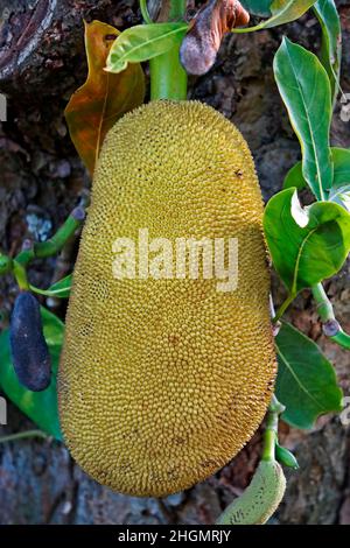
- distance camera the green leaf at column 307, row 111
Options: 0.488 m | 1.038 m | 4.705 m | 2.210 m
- 1.038 m
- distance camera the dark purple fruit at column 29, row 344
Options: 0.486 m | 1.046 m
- 1.046 m
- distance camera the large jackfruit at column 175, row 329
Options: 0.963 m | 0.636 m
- 0.963 m
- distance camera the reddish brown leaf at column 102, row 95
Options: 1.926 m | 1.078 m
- 1.078 m
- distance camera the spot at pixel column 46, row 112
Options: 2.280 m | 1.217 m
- 1.217 m
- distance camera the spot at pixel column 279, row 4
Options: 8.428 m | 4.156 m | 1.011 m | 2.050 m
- 1.011 m
